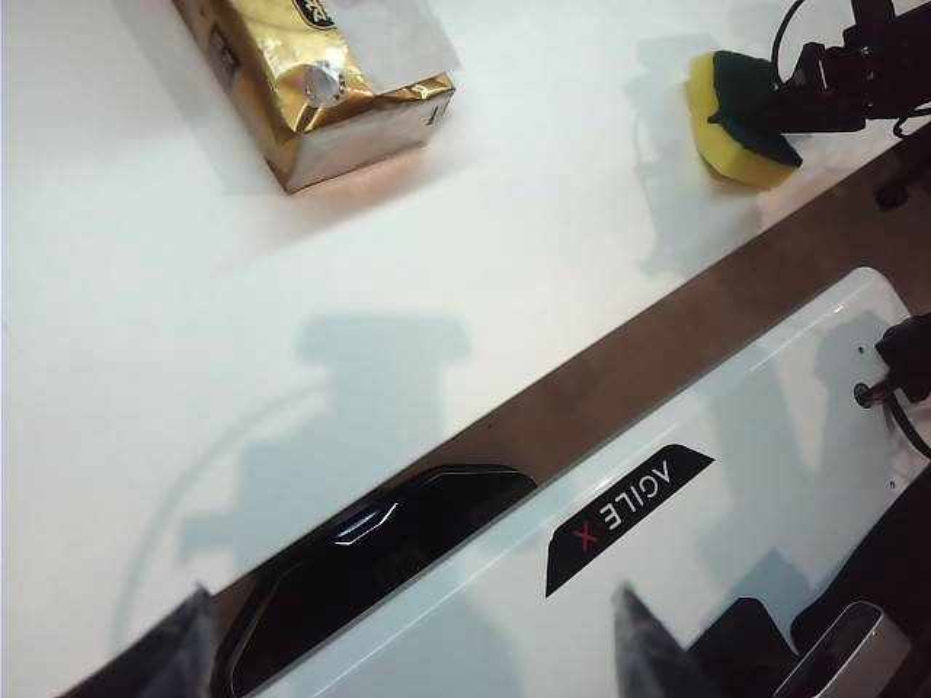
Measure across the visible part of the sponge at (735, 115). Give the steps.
Physical span ≈ 10.6 cm
Edges: (715, 53), (760, 187)
Apparent span = √((760 - 715)² + (187 - 53)²) = 141 px
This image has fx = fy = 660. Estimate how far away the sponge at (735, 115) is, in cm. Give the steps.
Distance = focal length · physical span / apparent span = 660 · 10.6 / 141 = 49.6 cm
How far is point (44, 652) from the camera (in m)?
0.283
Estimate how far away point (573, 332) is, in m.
0.425
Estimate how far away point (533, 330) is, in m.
0.413
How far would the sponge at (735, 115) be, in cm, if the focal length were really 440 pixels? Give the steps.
Distance = focal length · physical span / apparent span = 440 · 10.6 / 141 = 33.1 cm
